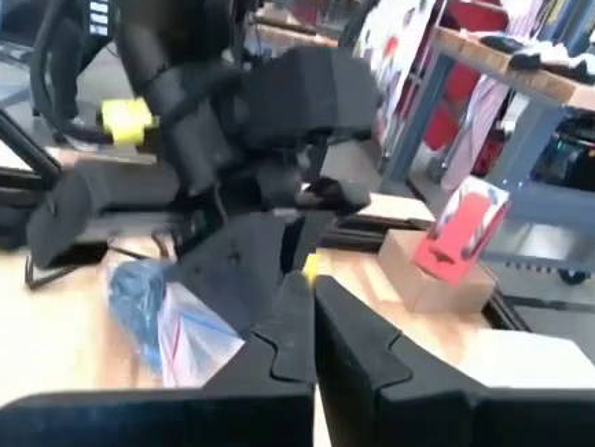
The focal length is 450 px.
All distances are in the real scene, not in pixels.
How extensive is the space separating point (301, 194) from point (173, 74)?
0.282ft

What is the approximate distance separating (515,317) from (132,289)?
1.495 ft

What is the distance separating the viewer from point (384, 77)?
2.889 metres

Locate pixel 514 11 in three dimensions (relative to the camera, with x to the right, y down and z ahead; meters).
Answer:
(1.078, -1.055, 2.293)

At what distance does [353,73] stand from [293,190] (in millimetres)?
63

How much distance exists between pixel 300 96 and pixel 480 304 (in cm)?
46.7

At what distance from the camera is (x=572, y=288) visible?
2.299m

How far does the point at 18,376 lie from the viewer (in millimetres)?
341

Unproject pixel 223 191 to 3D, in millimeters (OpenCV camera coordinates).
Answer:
(-33, -14, 196)

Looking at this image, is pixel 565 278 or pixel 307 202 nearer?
pixel 307 202

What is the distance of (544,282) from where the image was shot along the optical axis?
227.0 cm

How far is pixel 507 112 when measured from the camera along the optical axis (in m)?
3.261

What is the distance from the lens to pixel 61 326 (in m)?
0.392

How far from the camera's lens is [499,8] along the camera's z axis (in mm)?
2300

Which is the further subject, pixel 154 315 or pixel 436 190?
pixel 436 190

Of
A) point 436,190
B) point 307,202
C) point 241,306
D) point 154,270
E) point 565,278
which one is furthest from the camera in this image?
point 436,190

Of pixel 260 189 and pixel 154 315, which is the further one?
pixel 154 315

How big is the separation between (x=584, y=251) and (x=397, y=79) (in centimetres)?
145.0

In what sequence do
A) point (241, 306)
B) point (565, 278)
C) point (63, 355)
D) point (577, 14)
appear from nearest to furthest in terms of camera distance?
1. point (241, 306)
2. point (63, 355)
3. point (577, 14)
4. point (565, 278)

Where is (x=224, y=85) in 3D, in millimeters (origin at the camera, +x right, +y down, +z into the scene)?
(-34, -63, 204)

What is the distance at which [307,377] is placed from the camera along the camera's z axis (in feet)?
0.203

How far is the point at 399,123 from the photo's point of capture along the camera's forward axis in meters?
2.700

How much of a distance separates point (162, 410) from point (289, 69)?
0.167 m
